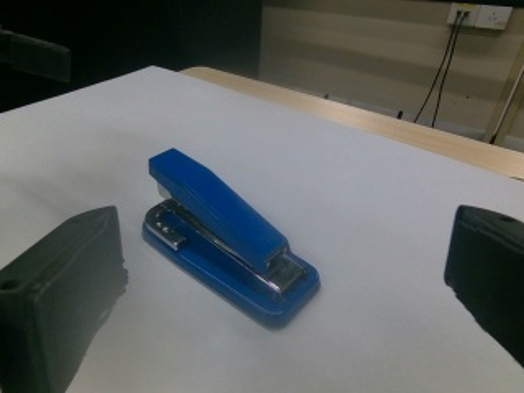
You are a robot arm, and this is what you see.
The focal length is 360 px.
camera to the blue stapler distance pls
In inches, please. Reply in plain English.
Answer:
Its depth is about 9.3 inches.
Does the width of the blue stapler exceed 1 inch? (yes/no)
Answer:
Yes.
